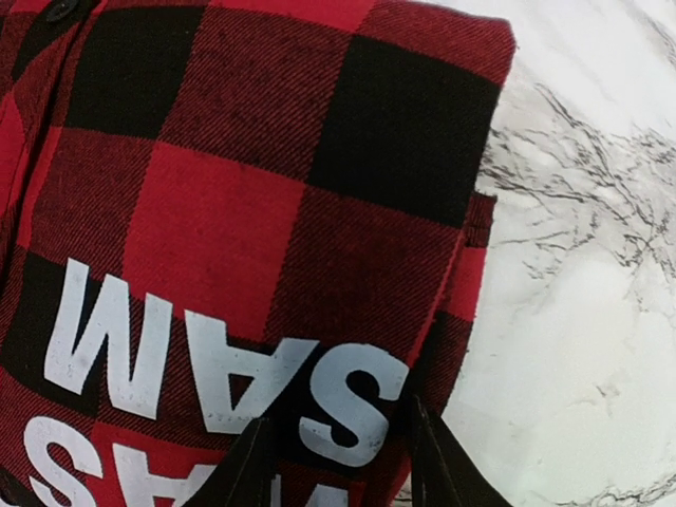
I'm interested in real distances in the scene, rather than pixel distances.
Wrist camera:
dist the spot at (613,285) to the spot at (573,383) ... 4 centimetres
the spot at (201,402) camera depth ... 10 centimetres
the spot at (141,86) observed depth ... 10 centimetres
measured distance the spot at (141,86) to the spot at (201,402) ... 10 centimetres
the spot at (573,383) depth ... 10 centimetres
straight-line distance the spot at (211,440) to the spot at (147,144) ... 9 centimetres
